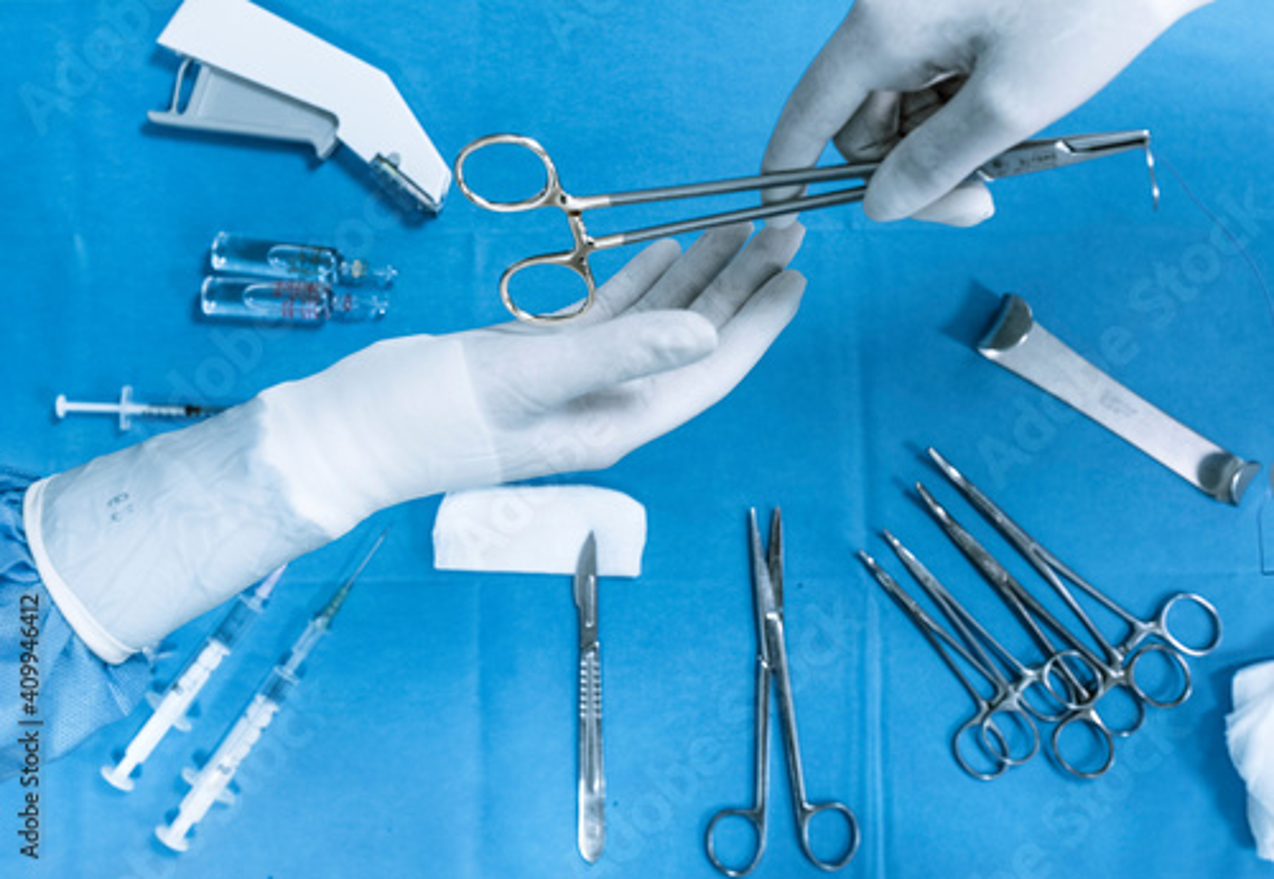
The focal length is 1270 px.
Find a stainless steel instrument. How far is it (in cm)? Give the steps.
Pixel: (589, 712)
Endpoints: (589, 533), (592, 862)
Size in pixels = √((592 - 589)² + (862 - 533)²) = 329 px
Real size ≈ 14.9 cm
Depth = focal length × real size / size in pixels = 1270 × 14.9 / 329 = 57.5 cm
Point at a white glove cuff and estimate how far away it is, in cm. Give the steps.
Pixel: (161, 531)
Endpoints: (47, 584), (279, 480)
Size in pixels = √((279 - 47)² + (584 - 480)²) = 254 px
Real size ≈ 9.4 cm
Depth = focal length × real size / size in pixels = 1270 × 9.4 / 254 = 47.0 cm
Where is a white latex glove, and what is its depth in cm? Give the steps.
Pixel: (401, 434)
Endpoints: (42, 571), (798, 281)
Size in pixels = √((798 - 42)² + (571 - 281)²) = 810 px
Real size ≈ 29.9 cm
Depth = focal length × real size / size in pixels = 1270 × 29.9 / 810 = 46.9 cm
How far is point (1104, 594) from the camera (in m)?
0.596
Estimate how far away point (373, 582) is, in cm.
59.0
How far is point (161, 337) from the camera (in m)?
0.603
